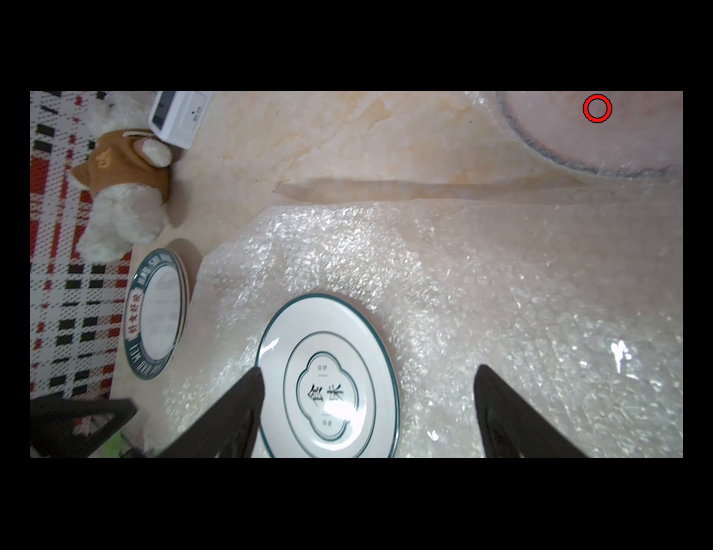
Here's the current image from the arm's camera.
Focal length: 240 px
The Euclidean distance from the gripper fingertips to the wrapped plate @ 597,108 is 24.0 cm.
